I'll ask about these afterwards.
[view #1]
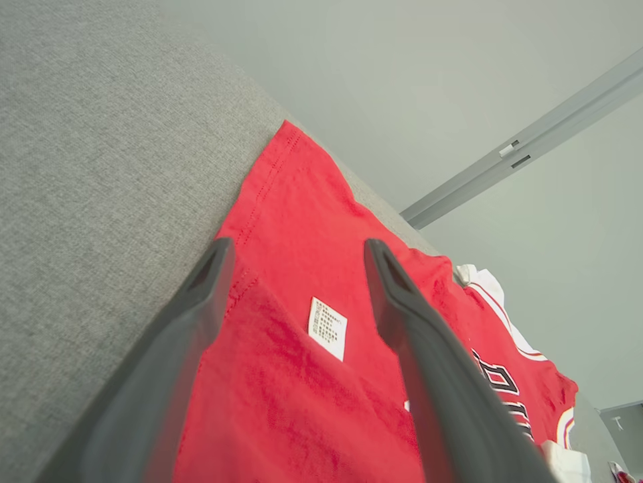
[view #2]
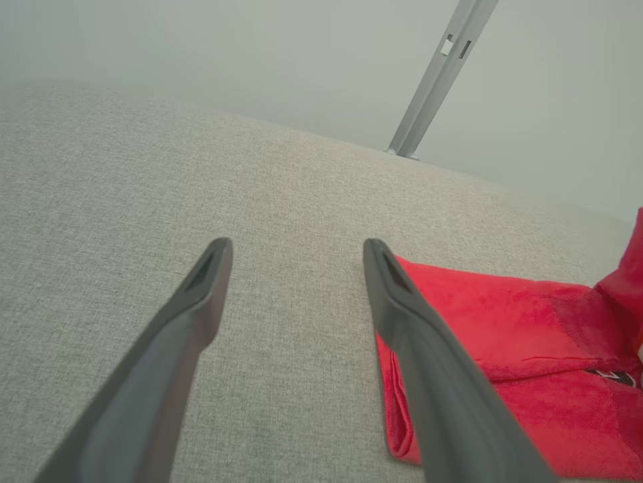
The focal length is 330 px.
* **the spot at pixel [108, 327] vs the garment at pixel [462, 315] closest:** The spot at pixel [108, 327].
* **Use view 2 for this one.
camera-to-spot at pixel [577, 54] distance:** 69 centimetres.
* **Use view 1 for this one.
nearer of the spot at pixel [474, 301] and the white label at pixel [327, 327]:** The white label at pixel [327, 327].
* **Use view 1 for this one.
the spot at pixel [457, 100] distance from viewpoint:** 59 centimetres.
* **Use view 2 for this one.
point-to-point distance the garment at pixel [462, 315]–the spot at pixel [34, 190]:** 34 centimetres.
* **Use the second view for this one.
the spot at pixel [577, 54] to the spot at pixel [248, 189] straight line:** 79 centimetres.
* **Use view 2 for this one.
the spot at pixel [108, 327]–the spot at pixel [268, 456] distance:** 11 centimetres.
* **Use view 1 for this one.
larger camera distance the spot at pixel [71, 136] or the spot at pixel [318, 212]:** The spot at pixel [318, 212].
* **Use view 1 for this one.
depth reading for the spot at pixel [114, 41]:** 19 centimetres.
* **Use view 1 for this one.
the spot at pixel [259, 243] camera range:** 18 centimetres.
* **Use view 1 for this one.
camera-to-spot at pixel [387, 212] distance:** 37 centimetres.
